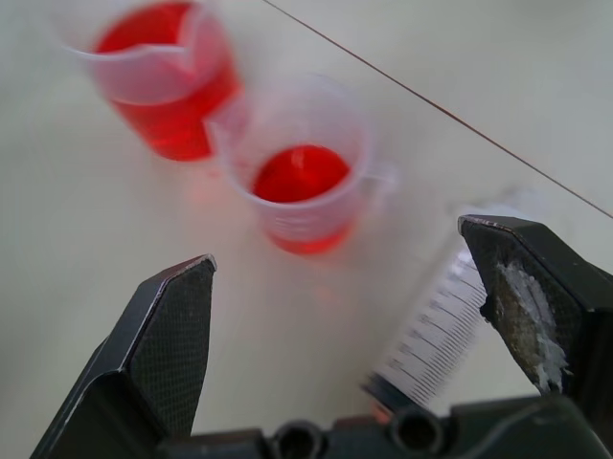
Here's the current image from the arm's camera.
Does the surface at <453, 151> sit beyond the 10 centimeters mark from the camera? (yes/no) Yes
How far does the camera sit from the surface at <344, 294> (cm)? 21.7 centimeters
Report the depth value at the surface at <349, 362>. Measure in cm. 20.2 centimeters
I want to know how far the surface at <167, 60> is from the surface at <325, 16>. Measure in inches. 6.4 inches
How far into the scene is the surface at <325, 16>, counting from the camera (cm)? 29.6 centimeters
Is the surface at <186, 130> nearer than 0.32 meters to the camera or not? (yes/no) Yes
